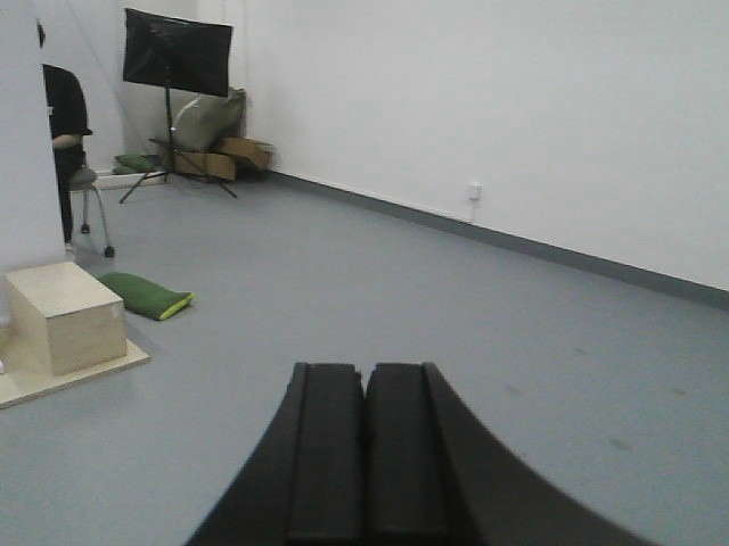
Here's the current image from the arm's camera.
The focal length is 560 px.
Operator: Determine whether the point at [422, 344] is located at a distance greater than 3 meters from the camera.
Robot: no
Operator: Need depth of the point at [31, 271] from the camera. Answer in m.
Robot: 2.16 meters
Operator: Work out how far the point at [596, 222] is from the point at [432, 420]. Answer in m.
Robot: 3.09 meters
Operator: So how much further back is the point at [559, 241] than the point at [205, 481], then in m?
Robot: 1.64 meters
